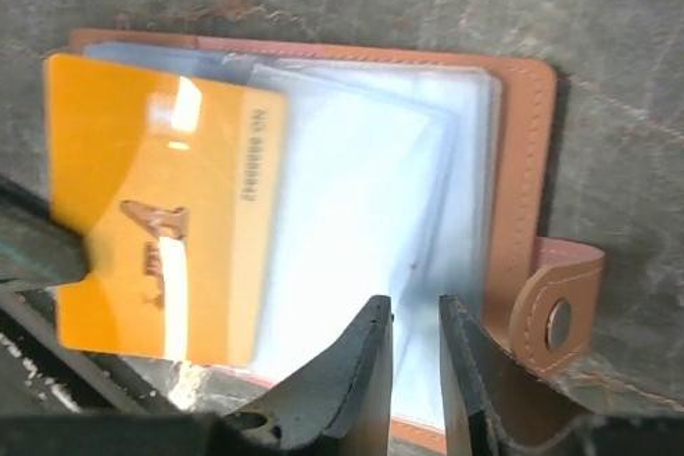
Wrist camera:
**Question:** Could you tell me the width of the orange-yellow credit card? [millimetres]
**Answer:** 54 mm

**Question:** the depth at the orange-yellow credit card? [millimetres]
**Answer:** 147 mm

